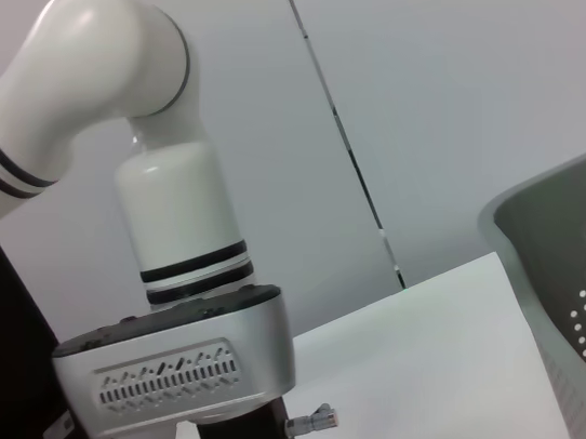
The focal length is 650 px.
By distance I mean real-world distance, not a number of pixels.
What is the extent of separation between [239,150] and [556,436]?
429 millimetres

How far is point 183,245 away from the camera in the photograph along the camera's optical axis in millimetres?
331

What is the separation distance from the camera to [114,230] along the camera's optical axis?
2.430 ft

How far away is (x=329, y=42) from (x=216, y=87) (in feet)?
0.423

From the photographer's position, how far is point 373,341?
692 millimetres

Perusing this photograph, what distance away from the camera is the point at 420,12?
0.696 m

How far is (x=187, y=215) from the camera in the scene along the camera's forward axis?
331 mm

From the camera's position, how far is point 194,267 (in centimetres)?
33.1

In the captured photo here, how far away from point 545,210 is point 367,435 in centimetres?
26.0

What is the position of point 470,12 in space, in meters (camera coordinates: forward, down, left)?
(0.699, -0.221, -0.190)

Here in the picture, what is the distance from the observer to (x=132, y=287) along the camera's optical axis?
0.762 m

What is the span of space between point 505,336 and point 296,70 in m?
0.347

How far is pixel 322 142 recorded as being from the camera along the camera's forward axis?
737mm

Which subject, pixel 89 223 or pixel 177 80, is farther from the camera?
pixel 89 223

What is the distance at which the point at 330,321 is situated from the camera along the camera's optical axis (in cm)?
81.0

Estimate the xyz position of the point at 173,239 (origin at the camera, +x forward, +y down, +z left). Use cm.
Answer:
(33.1, 1.0, 6.0)

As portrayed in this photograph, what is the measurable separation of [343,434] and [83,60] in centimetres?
40.0

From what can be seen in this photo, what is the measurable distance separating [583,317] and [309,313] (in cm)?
41.5

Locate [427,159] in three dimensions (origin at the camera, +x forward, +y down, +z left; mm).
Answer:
(757, -70, -156)

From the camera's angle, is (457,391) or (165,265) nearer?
(165,265)

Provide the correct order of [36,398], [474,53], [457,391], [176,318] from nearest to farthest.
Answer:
[176,318], [457,391], [474,53], [36,398]

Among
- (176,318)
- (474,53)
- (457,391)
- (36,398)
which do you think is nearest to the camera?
(176,318)

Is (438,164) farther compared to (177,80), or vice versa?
(438,164)
